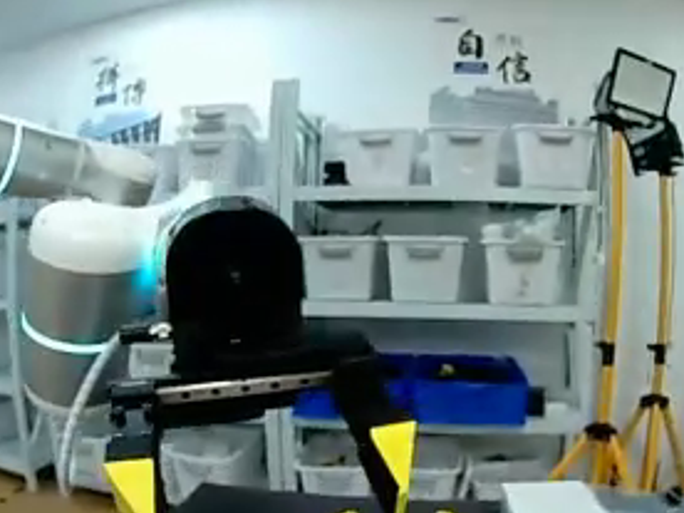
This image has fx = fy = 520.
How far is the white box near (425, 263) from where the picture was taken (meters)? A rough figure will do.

Around 1.83 m

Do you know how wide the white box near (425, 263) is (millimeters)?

Around 245 mm

